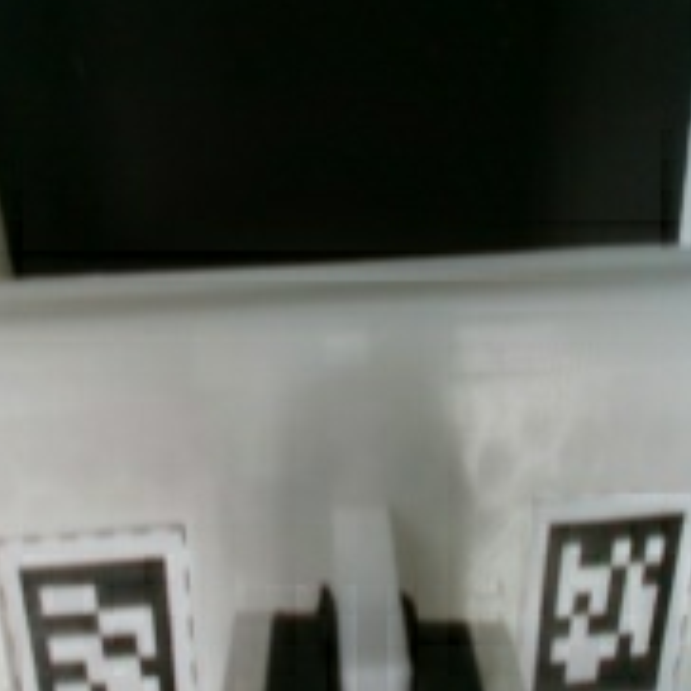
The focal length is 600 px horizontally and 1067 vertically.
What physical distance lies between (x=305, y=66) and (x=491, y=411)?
6.6 cm

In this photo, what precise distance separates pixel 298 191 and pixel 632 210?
0.075m

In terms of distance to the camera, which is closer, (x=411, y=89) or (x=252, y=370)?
(x=252, y=370)

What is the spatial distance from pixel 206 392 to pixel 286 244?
0.206 feet

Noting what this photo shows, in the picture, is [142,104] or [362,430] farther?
[142,104]

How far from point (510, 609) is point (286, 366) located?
3.8 centimetres

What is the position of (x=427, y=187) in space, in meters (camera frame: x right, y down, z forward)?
(0.018, -0.020, 0.133)

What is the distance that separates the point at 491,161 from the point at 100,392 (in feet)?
0.291

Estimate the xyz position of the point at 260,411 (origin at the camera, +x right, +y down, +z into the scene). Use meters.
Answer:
(-0.011, 0.005, 0.076)

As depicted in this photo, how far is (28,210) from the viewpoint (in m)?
0.130

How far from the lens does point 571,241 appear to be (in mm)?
138

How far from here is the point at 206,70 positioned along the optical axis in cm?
12.3

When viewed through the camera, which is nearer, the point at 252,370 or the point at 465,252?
the point at 252,370

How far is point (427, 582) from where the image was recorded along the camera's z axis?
0.083m

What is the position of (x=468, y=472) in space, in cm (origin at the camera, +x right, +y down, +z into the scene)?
(1.6, 0.9, 7.9)

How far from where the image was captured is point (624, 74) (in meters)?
0.127

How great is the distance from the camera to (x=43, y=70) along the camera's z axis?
12.2 centimetres

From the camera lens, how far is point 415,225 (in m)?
0.135

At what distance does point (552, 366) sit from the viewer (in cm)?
7.6

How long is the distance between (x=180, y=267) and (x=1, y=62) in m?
0.042

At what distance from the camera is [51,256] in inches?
5.24
